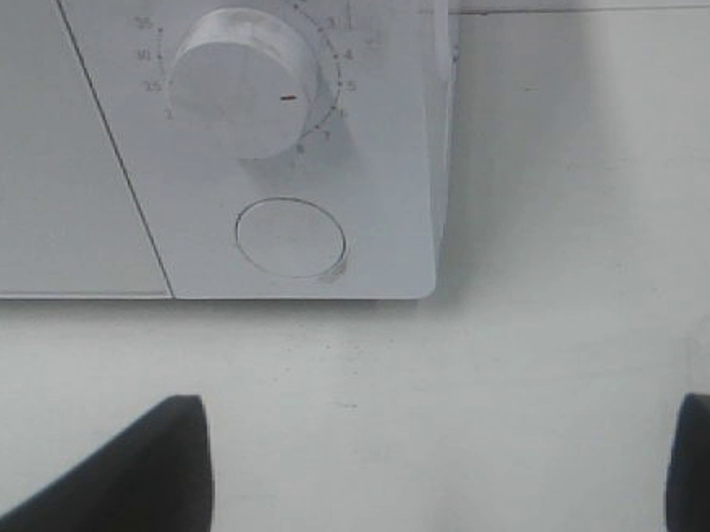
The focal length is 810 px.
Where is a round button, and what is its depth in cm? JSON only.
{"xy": [291, 236], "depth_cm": 26.2}
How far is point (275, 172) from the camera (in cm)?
24.4
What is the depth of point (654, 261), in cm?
31.7
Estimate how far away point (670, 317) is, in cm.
29.4
